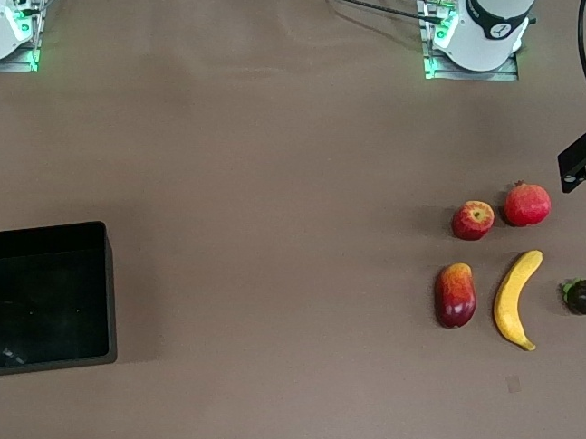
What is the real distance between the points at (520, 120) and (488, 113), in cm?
6.4
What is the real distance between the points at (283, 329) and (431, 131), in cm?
51.7
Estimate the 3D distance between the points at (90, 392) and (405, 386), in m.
0.556
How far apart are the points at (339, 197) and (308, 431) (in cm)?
45.3
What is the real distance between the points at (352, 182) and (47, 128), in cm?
62.9
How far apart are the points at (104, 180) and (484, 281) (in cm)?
75.7
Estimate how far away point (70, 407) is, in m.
1.034
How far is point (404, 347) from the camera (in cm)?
106.5
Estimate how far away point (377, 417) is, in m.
1.027
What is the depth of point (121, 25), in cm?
129.3
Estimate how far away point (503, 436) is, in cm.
101.6
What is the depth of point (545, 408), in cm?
103.3
